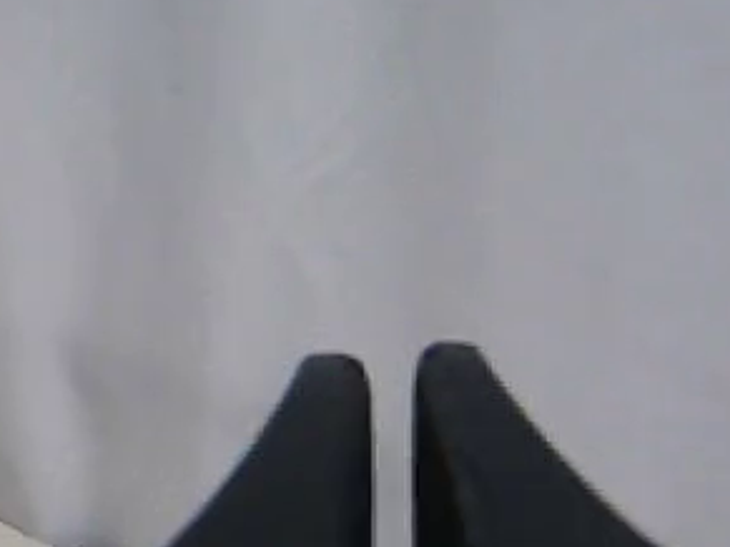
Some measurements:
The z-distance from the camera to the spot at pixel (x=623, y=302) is 48.8 centimetres.
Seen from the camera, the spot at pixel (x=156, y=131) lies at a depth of 58.1 centimetres.
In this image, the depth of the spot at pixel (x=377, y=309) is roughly 54.3 centimetres.
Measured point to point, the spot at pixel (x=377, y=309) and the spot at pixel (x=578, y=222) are 10.2 centimetres apart.
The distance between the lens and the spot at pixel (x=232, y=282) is 57.9 centimetres.
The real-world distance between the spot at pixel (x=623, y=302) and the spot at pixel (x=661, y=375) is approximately 3.1 centimetres.
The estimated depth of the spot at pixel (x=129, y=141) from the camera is 59.2 centimetres.
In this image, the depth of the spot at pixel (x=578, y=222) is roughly 48.9 centimetres.
